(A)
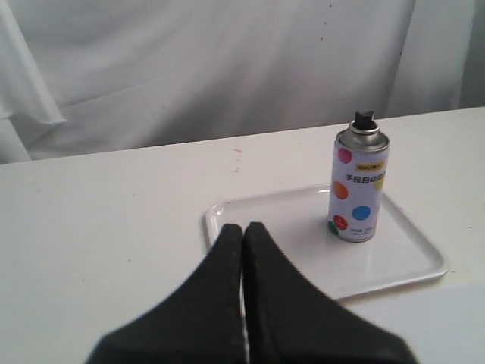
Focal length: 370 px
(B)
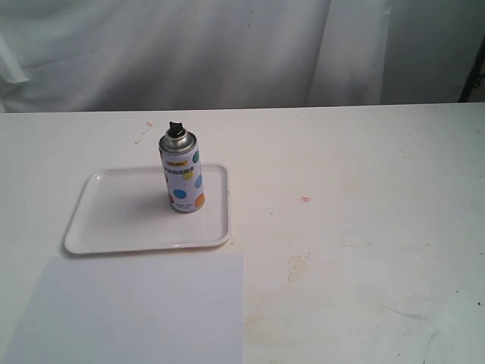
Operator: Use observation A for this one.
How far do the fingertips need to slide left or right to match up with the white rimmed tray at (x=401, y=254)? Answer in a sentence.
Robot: Measured sideways from the fingers, the position of the white rimmed tray at (x=401, y=254) is 192 mm to the right.
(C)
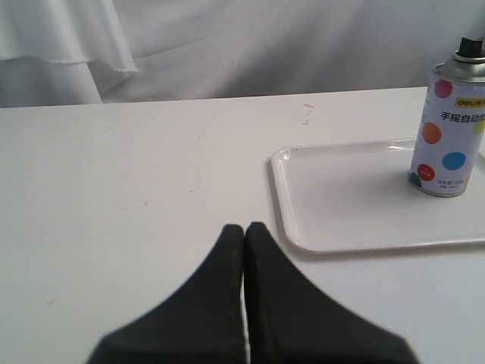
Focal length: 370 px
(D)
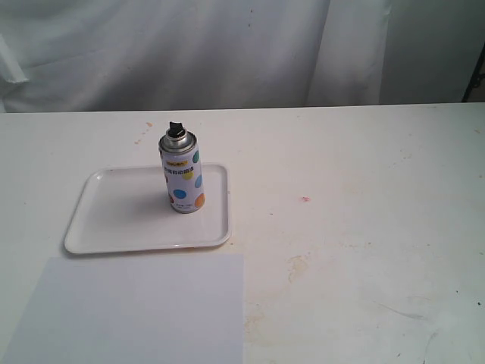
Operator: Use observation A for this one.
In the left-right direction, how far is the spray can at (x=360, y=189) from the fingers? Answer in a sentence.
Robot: The TCP must translate sideways to align with the spray can at (x=360, y=189), by 137 mm to the right.
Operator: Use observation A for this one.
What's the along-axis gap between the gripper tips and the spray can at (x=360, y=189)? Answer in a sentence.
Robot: The approach depth from the fingertips to the spray can at (x=360, y=189) is about 297 mm.
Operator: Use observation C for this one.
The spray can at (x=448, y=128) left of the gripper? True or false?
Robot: false
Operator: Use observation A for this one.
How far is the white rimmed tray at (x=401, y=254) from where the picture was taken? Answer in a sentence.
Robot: From the lens, the white rimmed tray at (x=401, y=254) is about 454 mm away.
